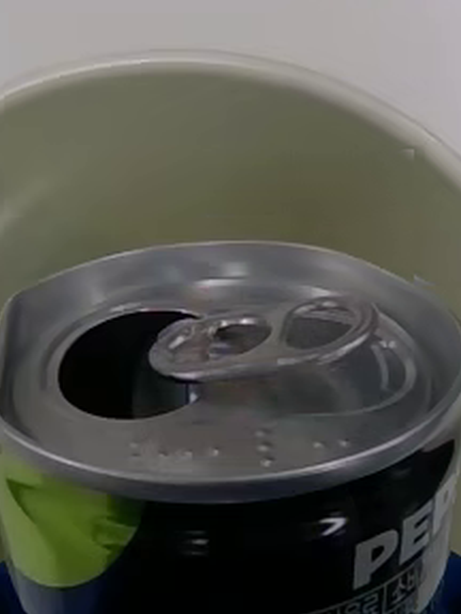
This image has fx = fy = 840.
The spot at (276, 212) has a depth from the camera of 27.4 cm.
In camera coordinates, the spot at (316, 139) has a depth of 23.3 cm.
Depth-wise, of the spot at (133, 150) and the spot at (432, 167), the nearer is the spot at (432, 167).
